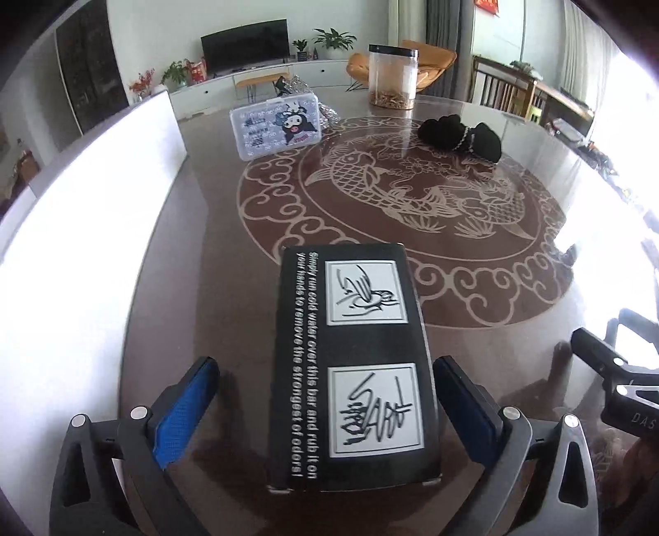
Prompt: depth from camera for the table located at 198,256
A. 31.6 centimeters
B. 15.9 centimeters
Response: B.

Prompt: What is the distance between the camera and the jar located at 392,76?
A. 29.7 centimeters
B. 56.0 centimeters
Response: A.

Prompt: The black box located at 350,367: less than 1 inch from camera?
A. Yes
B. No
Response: B.

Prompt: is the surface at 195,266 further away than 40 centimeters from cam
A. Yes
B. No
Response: B.

